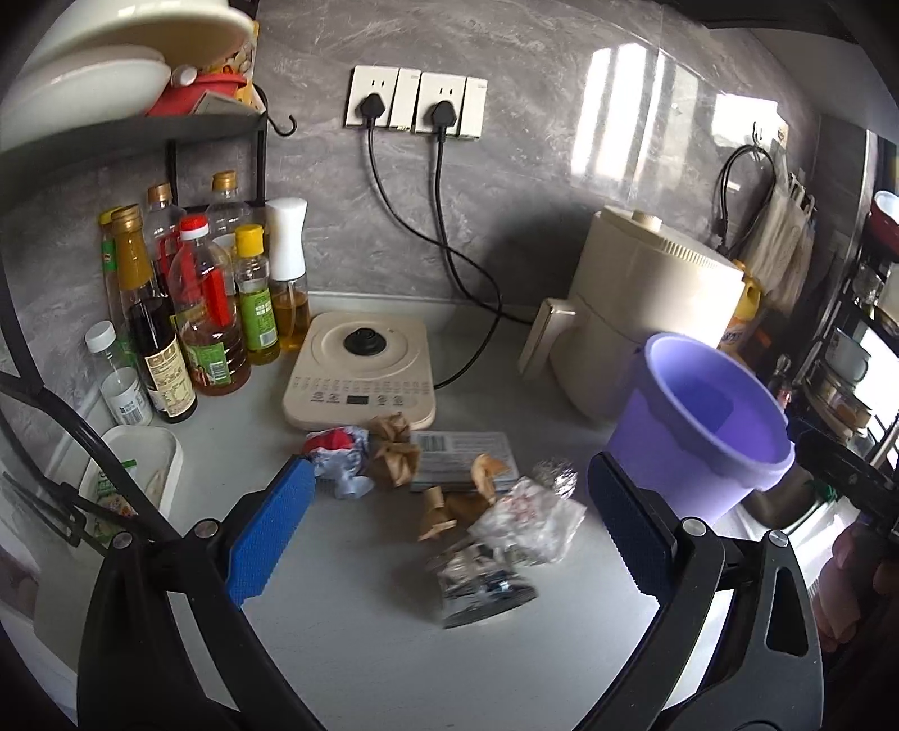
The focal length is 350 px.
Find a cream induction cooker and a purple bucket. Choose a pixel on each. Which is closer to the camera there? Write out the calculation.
Cream induction cooker: at (360, 366), depth ≈ 41.3 cm
Purple bucket: at (700, 432), depth ≈ 19.2 cm
Depths: 19.2 < 41.3
Answer: purple bucket
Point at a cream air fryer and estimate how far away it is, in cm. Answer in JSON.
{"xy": [644, 280], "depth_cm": 31.7}
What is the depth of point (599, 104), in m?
0.361
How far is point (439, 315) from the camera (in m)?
0.532
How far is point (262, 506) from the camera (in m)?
0.075
